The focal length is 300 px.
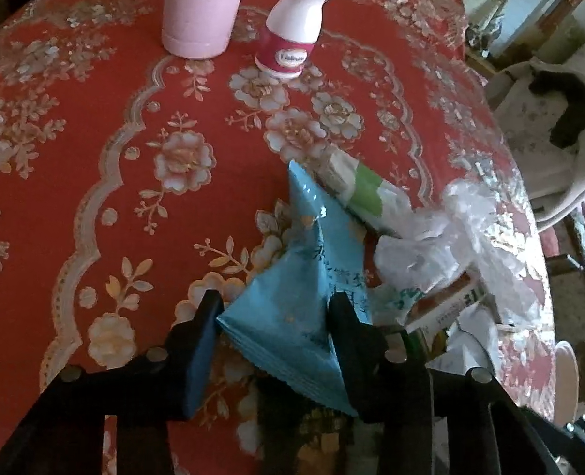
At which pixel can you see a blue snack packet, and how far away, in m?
[304, 294], 0.125 m

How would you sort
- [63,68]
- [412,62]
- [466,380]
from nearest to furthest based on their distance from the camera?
[466,380]
[63,68]
[412,62]

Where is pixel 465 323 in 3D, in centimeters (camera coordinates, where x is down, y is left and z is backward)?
(5.8, -11.6, -16.9)

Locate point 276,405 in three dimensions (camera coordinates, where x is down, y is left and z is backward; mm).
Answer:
(89, 7, -141)

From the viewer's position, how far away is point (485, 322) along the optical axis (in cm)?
16.9

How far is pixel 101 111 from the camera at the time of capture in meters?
0.180

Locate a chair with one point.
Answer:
(526, 126)

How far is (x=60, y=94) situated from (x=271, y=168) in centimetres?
19.5

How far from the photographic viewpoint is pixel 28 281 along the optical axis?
0.405 ft

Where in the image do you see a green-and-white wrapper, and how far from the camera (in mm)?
[364, 193], 204 mm

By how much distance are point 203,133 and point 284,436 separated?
0.204 meters

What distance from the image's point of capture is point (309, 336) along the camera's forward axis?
0.371 feet

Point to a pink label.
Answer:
(286,56)

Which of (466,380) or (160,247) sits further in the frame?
(160,247)

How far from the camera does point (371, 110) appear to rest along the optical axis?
284 millimetres

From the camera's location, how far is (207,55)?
0.233 m

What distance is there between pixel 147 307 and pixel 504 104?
116.7 centimetres

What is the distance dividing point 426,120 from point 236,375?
0.338 metres

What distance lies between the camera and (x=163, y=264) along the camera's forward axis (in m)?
0.160

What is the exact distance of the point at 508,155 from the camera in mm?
399

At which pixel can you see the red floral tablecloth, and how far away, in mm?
[52, 165], 153 mm
